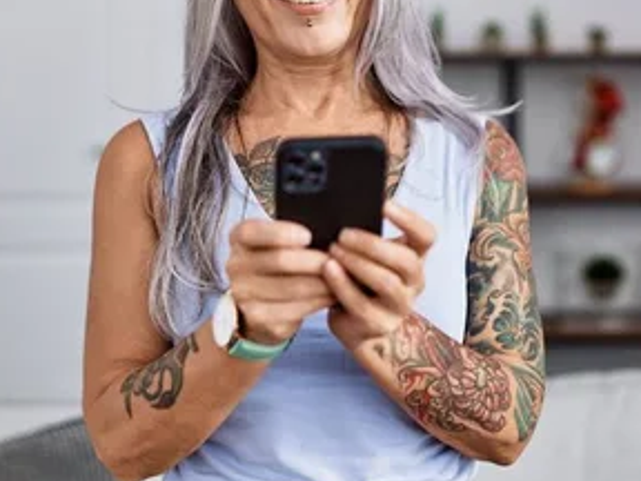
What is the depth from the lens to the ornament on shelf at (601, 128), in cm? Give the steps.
Edge pixels: (608, 77), (592, 181)
True span across the line of sight ~ 31.5 cm
Apparent span = sqrt((608 - 592)**2 + (181 - 77)**2) = 105 px
Focal length ~ 1350 px
Depth = focal length * true span / apparent span = 1350 * 31.5 / 105 = 405.0 cm
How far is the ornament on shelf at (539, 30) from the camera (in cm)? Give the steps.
Edge pixels: (537, 7), (540, 53)
True span across the line of sight ~ 14.0 cm
Apparent span = sqrt((540 - 537)**2 + (53 - 7)**2) = 46 px
Depth = focal length * true span / apparent span = 1350 * 14.0 / 46 = 410.9 cm
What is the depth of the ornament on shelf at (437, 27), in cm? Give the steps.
Edge pixels: (441, 8), (441, 52)
True span across the line of sight ~ 13.6 cm
Apparent span = 52 - 8 = 44 px
Depth = focal length * true span / apparent span = 1350 * 13.6 / 44 = 417.3 cm
